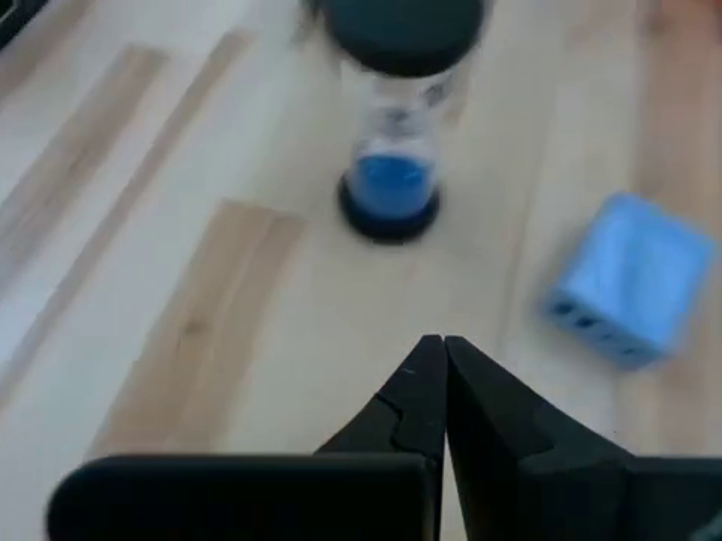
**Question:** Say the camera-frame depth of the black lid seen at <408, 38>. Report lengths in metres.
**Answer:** 0.125 m

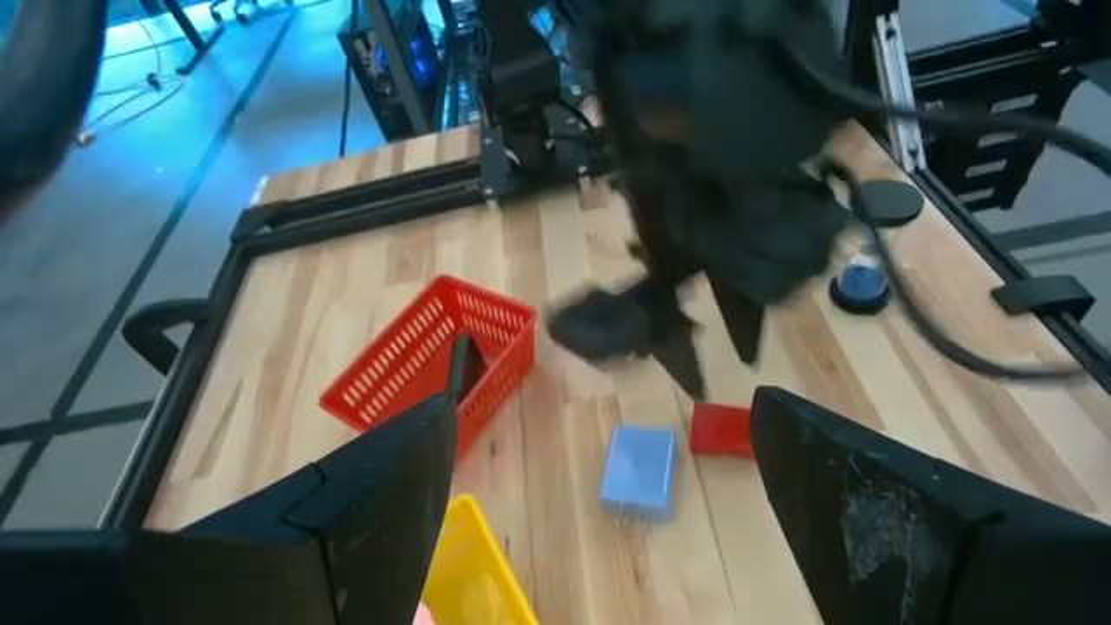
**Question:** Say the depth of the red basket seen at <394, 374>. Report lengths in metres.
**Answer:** 0.478 m

